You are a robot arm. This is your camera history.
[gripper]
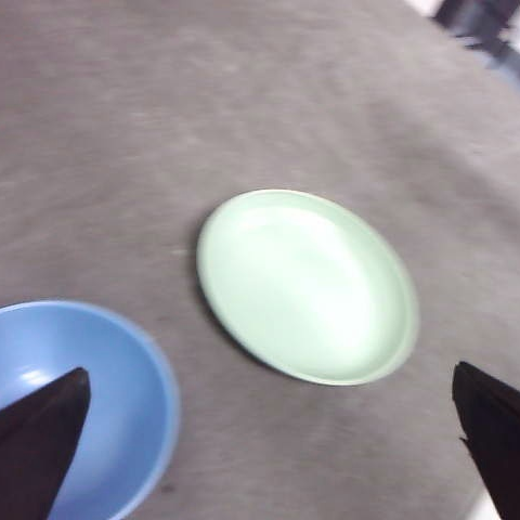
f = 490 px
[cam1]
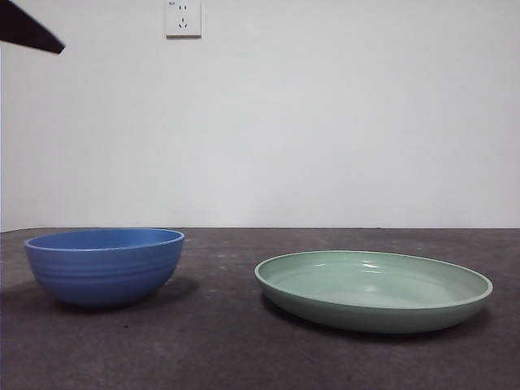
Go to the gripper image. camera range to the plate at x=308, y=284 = 46 centimetres
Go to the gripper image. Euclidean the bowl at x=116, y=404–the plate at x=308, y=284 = 21 centimetres
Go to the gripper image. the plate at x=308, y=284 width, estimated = 21 centimetres
